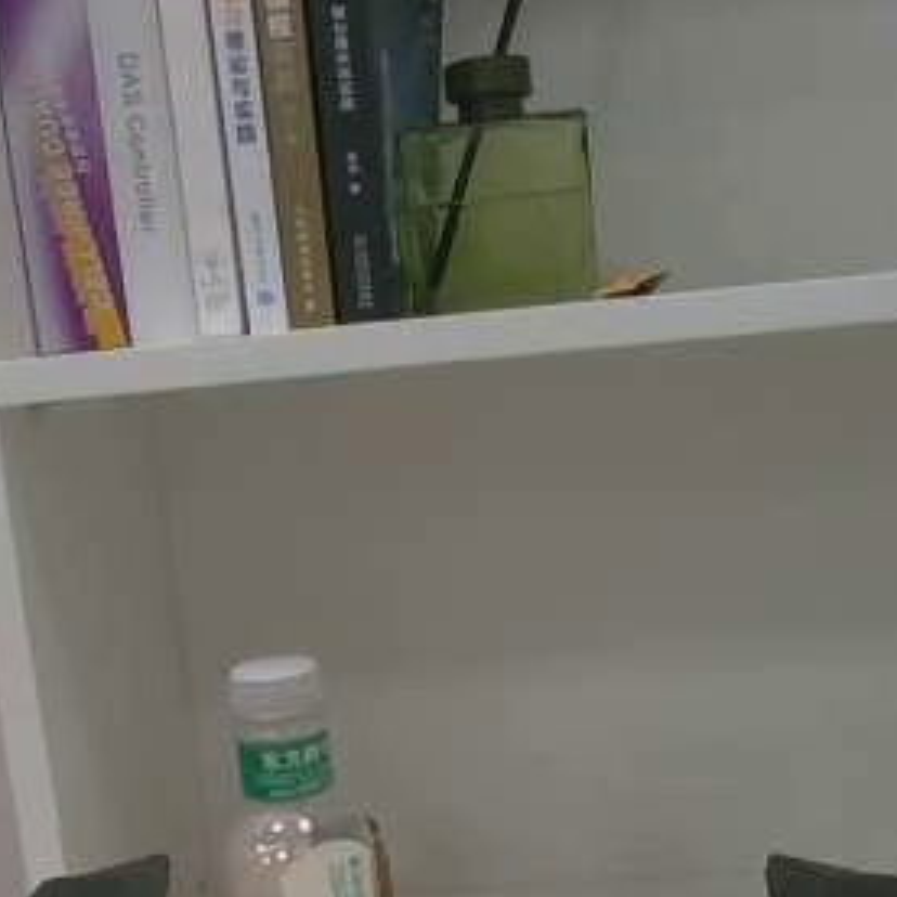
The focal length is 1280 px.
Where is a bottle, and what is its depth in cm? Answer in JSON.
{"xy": [310, 885], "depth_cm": 55.2}
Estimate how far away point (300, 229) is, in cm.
54.5
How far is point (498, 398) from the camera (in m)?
0.738
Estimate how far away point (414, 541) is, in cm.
75.8
